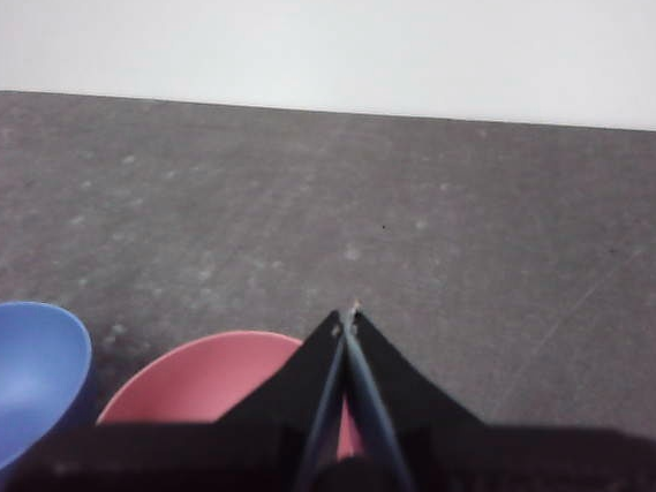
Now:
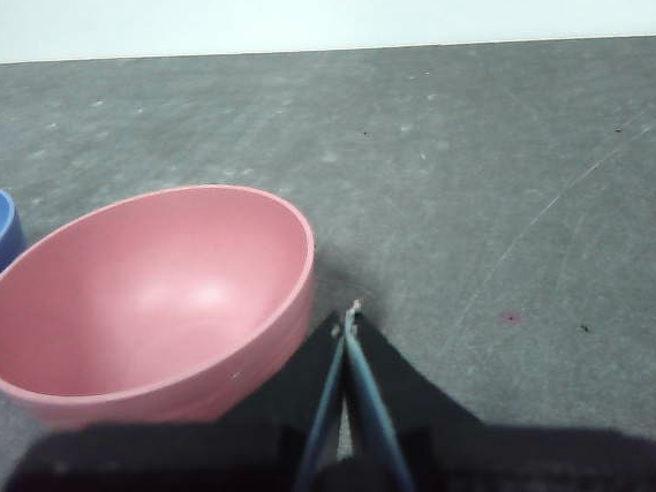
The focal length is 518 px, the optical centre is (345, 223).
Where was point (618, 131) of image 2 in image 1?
[612, 252]
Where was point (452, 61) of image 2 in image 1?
[464, 142]
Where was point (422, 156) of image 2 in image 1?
[436, 262]
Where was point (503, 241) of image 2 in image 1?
[507, 373]
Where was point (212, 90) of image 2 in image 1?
[238, 154]
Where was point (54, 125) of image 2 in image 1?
[89, 184]
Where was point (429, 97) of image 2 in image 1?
[442, 187]
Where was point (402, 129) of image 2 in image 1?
[418, 226]
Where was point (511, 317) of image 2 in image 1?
hidden
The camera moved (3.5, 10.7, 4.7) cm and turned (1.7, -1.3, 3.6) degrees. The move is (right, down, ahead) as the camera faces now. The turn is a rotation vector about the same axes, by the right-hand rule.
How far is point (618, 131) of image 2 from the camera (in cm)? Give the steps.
In image 1: (612, 252)
Lens distortion: small
With the camera's turn undone = (612, 252) rotated by (-1.7, 1.3, -3.6) degrees = (629, 250)
Parallax in y = 250 − 131 = 119 px
Pixels from centre = 250 − 223 = 27 px
Depth = (focal length × move down − pixels from centre × move ahead) / parallax = (518 × 10.7 − 27 × 4.7) / 119 = (5542.6 − 126.9) / 119 = 5415.7 / 119 = 45.5 cm
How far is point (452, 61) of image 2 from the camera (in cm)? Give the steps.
In image 1: (464, 142)
Lens distortion: small
With the camera's turn undone = (464, 142) rotated by (-1.7, 1.3, -3.6) degrees = (471, 150)
Parallax in y = 150 − 61 = 89 px
Pixels from centre = 150 − 223 = -73 px
Depth = (focal length × move down − pixels from centre × move ahead) / parallax = (518 × 10.7 − (-73) × 4.7) / 89 = (5542.6 − (-343.1)) / 89 = 5885.7 / 89 = 66.1 cm
